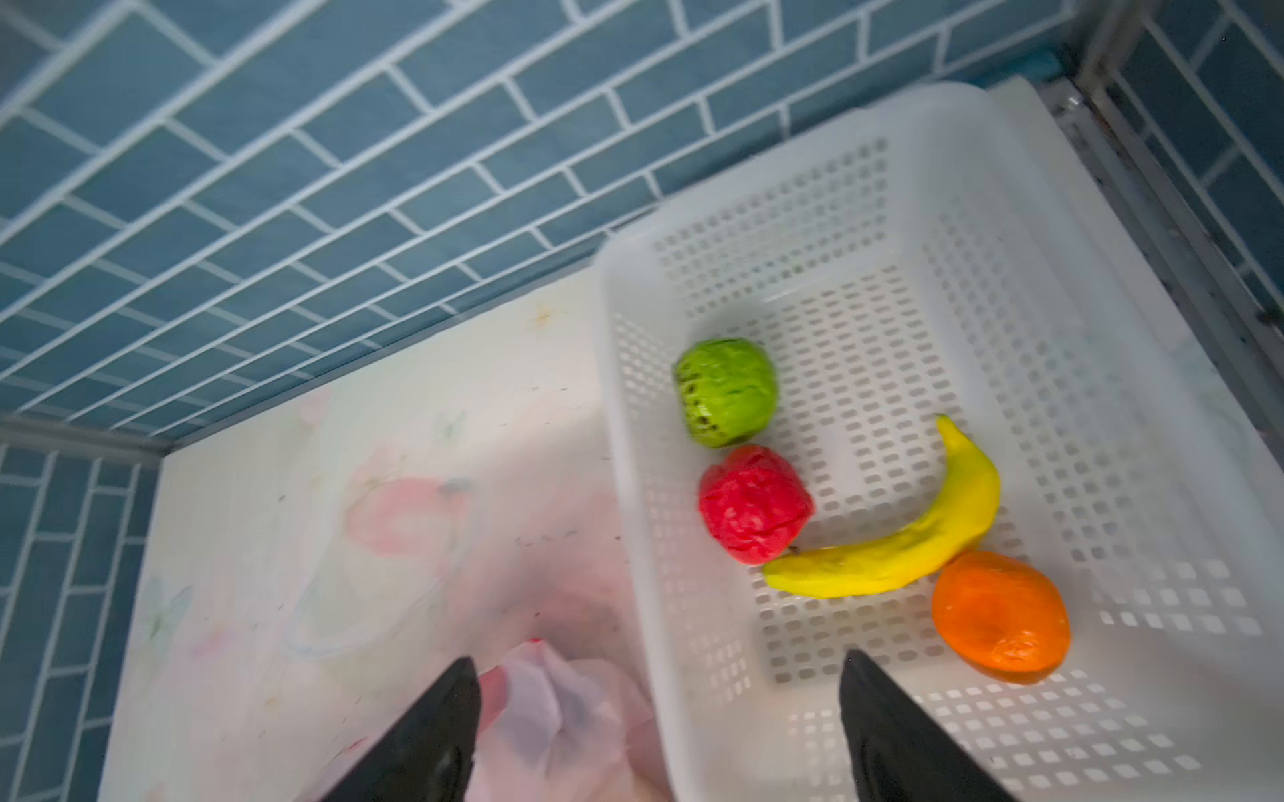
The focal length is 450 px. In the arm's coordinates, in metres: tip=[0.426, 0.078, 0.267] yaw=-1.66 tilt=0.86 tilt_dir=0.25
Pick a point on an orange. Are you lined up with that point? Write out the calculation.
Orange: at (999, 614)
Going straight down, the gripper lands at: (775, 609)
Offset right in the picture ≈ 0.120 m
Offset up in the picture ≈ 0.004 m
Picture right, in the arm's axes = (cos(yaw), sin(yaw)) = (cos(-1.66), sin(-1.66)) = (-0.089, -0.996)
Picture up, in the arm's axes = (-sin(yaw), cos(yaw)) = (0.996, -0.089)
Move = offset right * picture right + offset up * picture up = 0.120 * (-0.089, -0.996) + 0.004 * (0.996, -0.089) = (-0.007, -0.120) m
Target = tip + move = (0.426, 0.078) + (-0.007, -0.120) = (0.419, -0.042) m
Length of the move = sqrt((-0.007)^2 + (-0.120)^2) = 0.120 m
Lined up (within 0.02 m)? 0.120 >= 0.02, so no
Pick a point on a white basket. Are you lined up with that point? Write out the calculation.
White basket: at (624, 416)
Going straight down, the gripper lands at: (775, 609)
Offset right in the picture ≈ -0.075 m
Offset up in the picture ≈ 0.112 m
Picture right, in the arm's axes = (cos(yaw), sin(yaw)) = (cos(-1.66), sin(-1.66)) = (-0.089, -0.996)
Picture up, in the arm's axes = (-sin(yaw), cos(yaw)) = (0.996, -0.089)
Move = offset right * picture right + offset up * picture up = -0.075 * (-0.089, -0.996) + 0.112 * (0.996, -0.089) = (0.118, 0.065) m
Target = tip + move = (0.426, 0.078) + (0.118, 0.065) = (0.544, 0.143) m
Length of the move = sqrt(0.118^2 + 0.065^2) = 0.135 m
Lined up (within 0.02 m)? 0.135 >= 0.02, so no
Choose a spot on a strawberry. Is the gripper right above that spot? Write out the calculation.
Strawberry: at (754, 502)
Going straight down, the gripper lands at: (775, 609)
Offset right in the picture ≈ 0.000 m
Offset up in the picture ≈ 0.061 m
Picture right, in the arm's axes = (cos(yaw), sin(yaw)) = (cos(-1.66), sin(-1.66)) = (-0.089, -0.996)
Picture up, in the arm's axes = (-sin(yaw), cos(yaw)) = (0.996, -0.089)
Move = offset right * picture right + offset up * picture up = 0.000 * (-0.089, -0.996) + 0.061 * (0.996, -0.089) = (0.061, -0.005) m
Target = tip + move = (0.426, 0.078) + (0.061, -0.005) = (0.487, 0.073) m
Length of the move = sqrt(0.061^2 + (-0.005)^2) = 0.061 m
Lined up (within 0.02 m)? 0.061 >= 0.02, so no
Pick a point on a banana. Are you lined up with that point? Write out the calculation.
Banana: at (902, 549)
Going straight down, the gripper lands at: (775, 609)
Offset right in the picture ≈ 0.082 m
Offset up in the picture ≈ 0.035 m
Picture right, in the arm's axes = (cos(yaw), sin(yaw)) = (cos(-1.66), sin(-1.66)) = (-0.089, -0.996)
Picture up, in the arm's axes = (-sin(yaw), cos(yaw)) = (0.996, -0.089)
Move = offset right * picture right + offset up * picture up = 0.082 * (-0.089, -0.996) + 0.035 * (0.996, -0.089) = (0.028, -0.085) m
Target = tip + move = (0.426, 0.078) + (0.028, -0.085) = (0.454, -0.007) m
Length of the move = sqrt(0.028^2 + (-0.085)^2) = 0.089 m
Lined up (within 0.02 m)? 0.089 >= 0.02, so no
